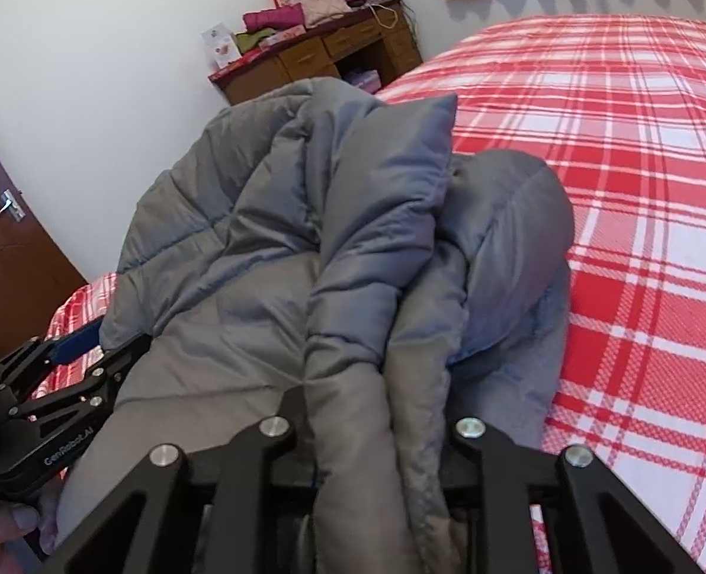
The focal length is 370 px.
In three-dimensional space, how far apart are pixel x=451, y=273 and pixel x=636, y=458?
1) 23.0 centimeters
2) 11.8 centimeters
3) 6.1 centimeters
2
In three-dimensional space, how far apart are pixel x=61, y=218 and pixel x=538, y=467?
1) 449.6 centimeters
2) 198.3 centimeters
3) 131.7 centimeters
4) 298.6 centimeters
2
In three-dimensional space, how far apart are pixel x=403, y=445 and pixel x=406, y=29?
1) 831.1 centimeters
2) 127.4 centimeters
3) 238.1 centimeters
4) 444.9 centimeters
3
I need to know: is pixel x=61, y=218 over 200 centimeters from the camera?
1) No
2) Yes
1
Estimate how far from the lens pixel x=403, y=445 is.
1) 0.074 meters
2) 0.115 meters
1
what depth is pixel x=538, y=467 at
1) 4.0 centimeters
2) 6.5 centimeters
2
